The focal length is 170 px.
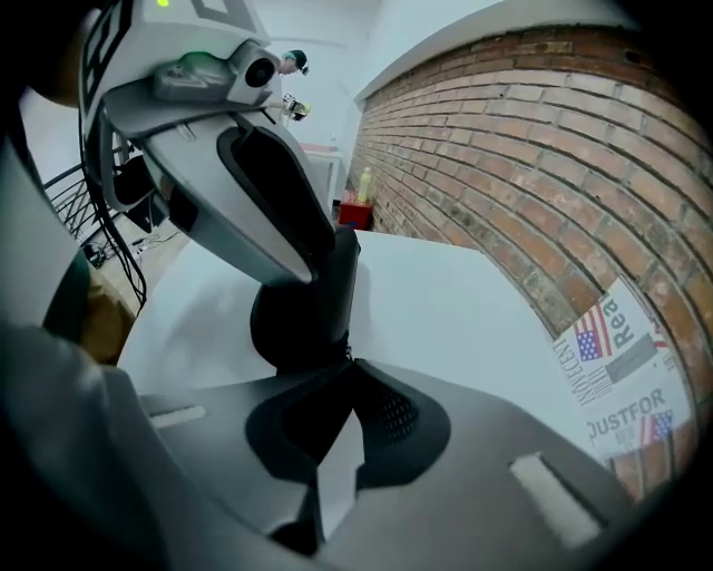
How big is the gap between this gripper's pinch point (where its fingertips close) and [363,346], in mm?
38

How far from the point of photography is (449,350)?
156 millimetres

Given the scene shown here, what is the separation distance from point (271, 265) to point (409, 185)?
842mm

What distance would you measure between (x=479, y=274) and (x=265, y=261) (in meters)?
0.363

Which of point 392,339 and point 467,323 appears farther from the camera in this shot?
point 467,323

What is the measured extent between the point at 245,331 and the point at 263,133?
0.460 ft

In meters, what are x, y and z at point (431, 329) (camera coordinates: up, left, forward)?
(-0.056, -0.082, 0.172)

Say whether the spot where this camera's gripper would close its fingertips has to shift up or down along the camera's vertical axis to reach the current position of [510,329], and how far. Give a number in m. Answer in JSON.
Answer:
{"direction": "down", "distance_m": 0.026}

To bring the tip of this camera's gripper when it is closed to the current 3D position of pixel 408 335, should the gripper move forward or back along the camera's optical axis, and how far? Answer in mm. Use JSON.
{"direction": "forward", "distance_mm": 54}

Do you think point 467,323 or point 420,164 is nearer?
point 467,323

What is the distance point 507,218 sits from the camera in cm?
31.6

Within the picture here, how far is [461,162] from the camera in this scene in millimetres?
430

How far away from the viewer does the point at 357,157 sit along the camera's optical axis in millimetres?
1662

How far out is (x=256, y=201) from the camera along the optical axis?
6.4cm

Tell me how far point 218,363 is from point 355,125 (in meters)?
2.504

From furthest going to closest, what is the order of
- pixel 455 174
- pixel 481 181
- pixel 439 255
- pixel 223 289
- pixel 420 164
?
pixel 420 164 → pixel 455 174 → pixel 481 181 → pixel 439 255 → pixel 223 289

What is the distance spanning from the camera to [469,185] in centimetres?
41.5

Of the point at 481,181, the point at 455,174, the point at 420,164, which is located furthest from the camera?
the point at 420,164

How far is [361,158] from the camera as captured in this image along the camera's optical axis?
1.497 m

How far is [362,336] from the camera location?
0.488 ft

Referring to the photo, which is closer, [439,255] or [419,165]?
[439,255]

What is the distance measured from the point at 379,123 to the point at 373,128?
12.9 centimetres

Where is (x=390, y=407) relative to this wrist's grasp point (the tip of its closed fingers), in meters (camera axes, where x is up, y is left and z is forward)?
(-0.007, -0.022, -0.041)

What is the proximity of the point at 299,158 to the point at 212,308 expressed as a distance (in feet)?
0.469

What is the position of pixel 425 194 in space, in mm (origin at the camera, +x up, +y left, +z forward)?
(341, -278, 620)

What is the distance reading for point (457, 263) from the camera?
300mm

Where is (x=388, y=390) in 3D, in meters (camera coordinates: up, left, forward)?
(-0.053, -0.015, 0.070)
